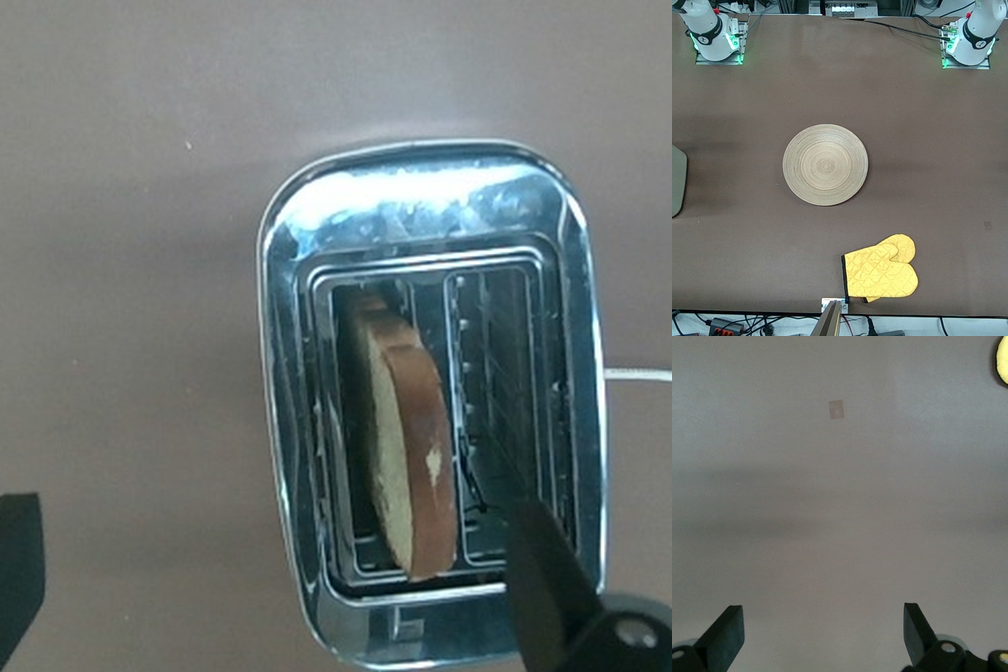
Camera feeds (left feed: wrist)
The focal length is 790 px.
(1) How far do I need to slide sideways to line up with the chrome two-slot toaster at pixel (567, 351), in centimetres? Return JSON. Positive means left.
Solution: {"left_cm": -11.8}
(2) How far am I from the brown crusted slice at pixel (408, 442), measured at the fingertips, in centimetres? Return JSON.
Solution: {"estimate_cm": 15.5}
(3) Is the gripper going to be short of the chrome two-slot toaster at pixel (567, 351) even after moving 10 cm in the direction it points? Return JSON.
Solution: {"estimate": true}
